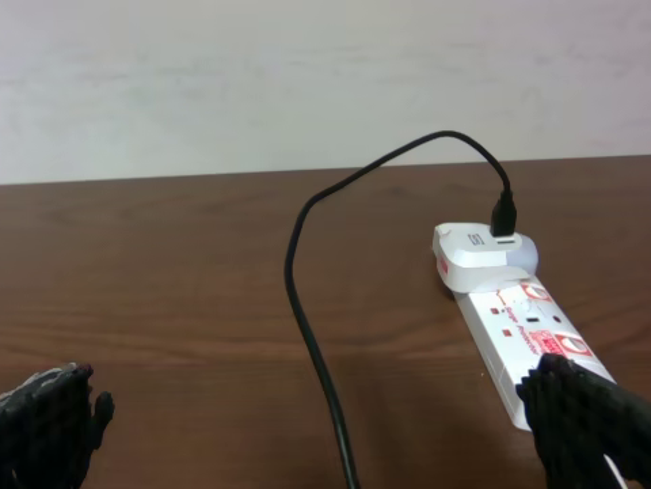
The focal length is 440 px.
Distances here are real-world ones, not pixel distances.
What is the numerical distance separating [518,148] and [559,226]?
0.190 metres

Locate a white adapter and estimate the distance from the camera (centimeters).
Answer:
(486, 251), 33.4 centimeters

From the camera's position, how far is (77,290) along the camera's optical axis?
0.397 metres

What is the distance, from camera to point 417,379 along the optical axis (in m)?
0.305

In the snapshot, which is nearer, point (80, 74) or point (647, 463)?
point (647, 463)

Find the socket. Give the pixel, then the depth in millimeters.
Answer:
(520,326), 311 millimeters

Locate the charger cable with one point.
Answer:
[301,317]

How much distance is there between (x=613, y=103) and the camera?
1.960 ft

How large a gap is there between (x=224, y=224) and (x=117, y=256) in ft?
0.389

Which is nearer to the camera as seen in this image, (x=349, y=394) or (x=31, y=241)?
(x=349, y=394)

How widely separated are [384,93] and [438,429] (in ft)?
1.427

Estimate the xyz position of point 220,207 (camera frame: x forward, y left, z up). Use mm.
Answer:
(533, 129, 46)

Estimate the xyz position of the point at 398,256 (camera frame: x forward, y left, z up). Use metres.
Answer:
(0.433, -0.069, -0.011)

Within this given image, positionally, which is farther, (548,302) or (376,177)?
(376,177)

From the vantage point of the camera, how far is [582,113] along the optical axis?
1.977 feet

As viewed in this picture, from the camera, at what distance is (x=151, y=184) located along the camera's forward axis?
600 millimetres

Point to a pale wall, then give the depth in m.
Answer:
(274,82), 0.563 m

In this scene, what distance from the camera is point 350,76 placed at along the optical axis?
22.19 inches

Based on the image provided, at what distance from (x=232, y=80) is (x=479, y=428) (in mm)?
481

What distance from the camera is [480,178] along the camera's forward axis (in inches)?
22.73

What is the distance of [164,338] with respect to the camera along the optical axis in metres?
0.341
